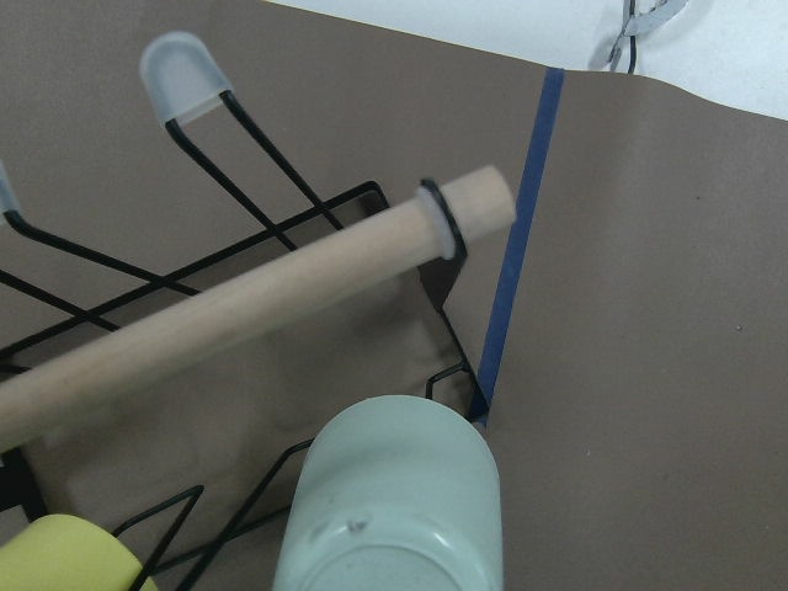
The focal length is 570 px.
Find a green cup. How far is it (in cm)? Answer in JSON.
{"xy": [392, 505], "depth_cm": 14.2}
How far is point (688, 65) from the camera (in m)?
0.366
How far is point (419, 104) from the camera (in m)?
0.308
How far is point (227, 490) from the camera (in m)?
0.290
